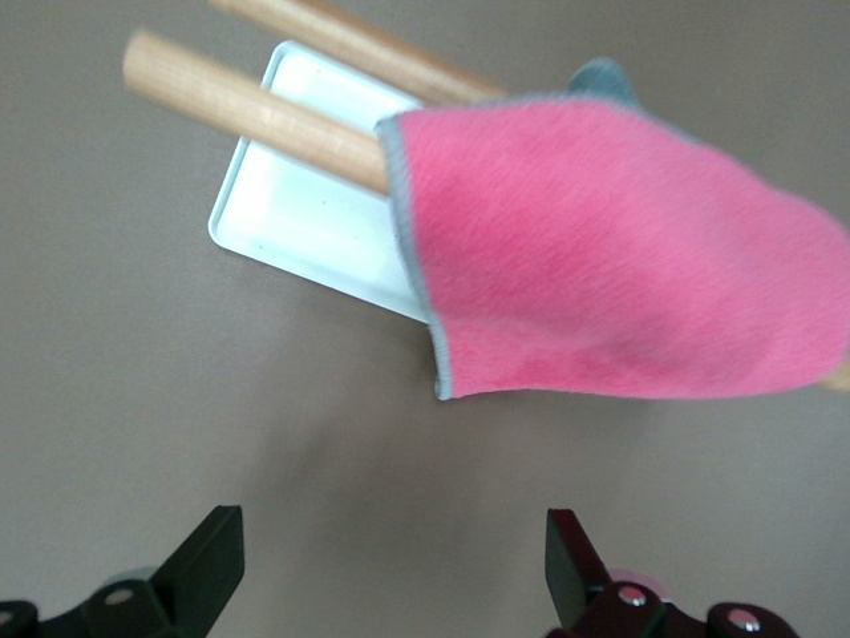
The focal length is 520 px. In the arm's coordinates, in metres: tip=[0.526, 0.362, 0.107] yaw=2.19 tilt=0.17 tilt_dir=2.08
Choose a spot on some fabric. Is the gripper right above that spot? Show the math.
Fabric: pixel (591, 251)
Going straight down, the gripper lands at: (375, 424)
Offset right in the image: about 0.054 m
Offset up in the image: about 0.083 m
Image right, in the arm's axes = (cos(yaw), sin(yaw)) = (cos(2.19), sin(2.19)) = (-0.580, 0.814)
Image up, in the arm's axes = (-sin(yaw), cos(yaw)) = (-0.814, -0.580)
Move = offset right * image right + offset up * image up = 0.054 * (-0.580, 0.814) + 0.083 * (-0.814, -0.580) = (-0.099, -0.004) m
New position = tip + move = (0.526, 0.362) + (-0.099, -0.004) = (0.427, 0.358) m
Length of the move = sqrt((-0.099)^2 + (-0.004)^2) = 0.099 m
Lined up (within 0.02 m)? 0.099 >= 0.02, so no
